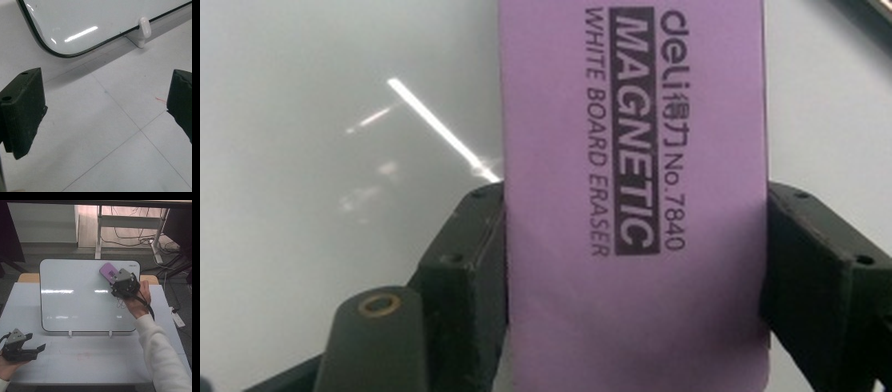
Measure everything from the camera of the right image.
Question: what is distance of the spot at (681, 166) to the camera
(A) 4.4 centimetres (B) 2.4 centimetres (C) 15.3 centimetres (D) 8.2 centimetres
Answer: D

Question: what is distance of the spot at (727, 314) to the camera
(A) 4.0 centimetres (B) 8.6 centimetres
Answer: B

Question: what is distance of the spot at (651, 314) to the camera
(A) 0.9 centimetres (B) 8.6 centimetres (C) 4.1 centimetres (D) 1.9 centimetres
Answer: B

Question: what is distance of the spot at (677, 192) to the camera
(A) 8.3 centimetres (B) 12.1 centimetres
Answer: A

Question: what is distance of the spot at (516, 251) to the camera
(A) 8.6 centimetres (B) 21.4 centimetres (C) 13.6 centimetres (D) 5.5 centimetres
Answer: A

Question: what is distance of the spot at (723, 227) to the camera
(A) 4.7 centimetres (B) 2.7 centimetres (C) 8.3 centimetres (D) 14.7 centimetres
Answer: C

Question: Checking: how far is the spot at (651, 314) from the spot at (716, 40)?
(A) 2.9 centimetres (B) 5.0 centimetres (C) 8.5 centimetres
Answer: B

